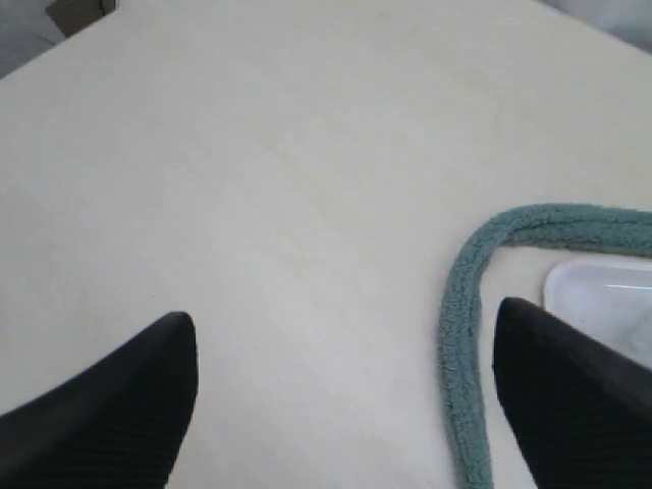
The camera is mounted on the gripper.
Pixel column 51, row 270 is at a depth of 0.410 m.
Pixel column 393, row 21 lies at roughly 0.525 m from the camera.
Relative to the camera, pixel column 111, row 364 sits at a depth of 0.091 m.
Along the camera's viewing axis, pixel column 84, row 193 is 0.445 m out.
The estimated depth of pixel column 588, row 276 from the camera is 0.372 m.
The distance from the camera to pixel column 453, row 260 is 0.386 m.
